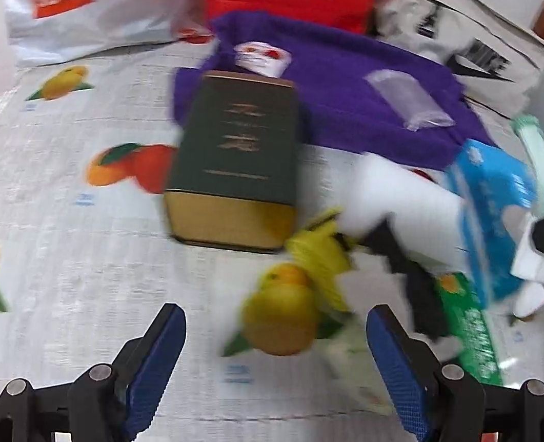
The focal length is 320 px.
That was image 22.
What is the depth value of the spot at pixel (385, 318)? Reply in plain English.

The depth at the spot at pixel (385, 318) is 0.10 m.

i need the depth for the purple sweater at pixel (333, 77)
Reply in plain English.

The distance from the camera to the purple sweater at pixel (333, 77) is 0.35 m.

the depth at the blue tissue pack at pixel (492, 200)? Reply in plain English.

The blue tissue pack at pixel (492, 200) is at a depth of 0.22 m.

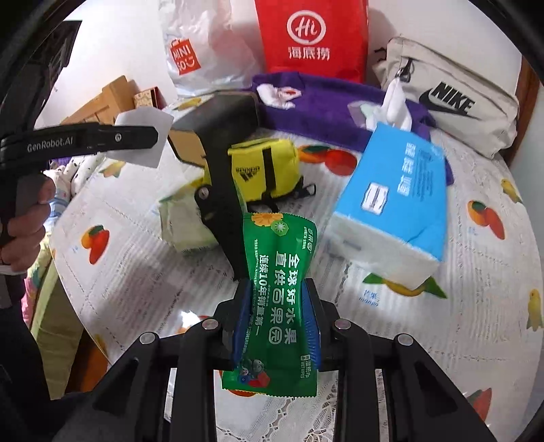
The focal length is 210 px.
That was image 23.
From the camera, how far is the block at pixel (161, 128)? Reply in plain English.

In this image, the depth of the block at pixel (161, 128) is roughly 0.14 m.

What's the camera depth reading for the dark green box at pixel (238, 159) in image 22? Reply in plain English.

The distance from the camera to the dark green box at pixel (238, 159) in image 22 comes out to 0.18 m.

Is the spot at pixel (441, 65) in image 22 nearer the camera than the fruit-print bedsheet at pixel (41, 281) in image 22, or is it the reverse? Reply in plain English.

Between the fruit-print bedsheet at pixel (41, 281) in image 22 and the spot at pixel (441, 65) in image 22, the nearer to the camera turns out to be the fruit-print bedsheet at pixel (41, 281) in image 22.

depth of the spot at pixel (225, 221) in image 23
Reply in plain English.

Relative to the camera, the spot at pixel (225, 221) in image 23 sits at a depth of 0.18 m.

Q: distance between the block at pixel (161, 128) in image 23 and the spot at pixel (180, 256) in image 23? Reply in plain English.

The distance separating the block at pixel (161, 128) in image 23 and the spot at pixel (180, 256) in image 23 is roughly 0.12 m.

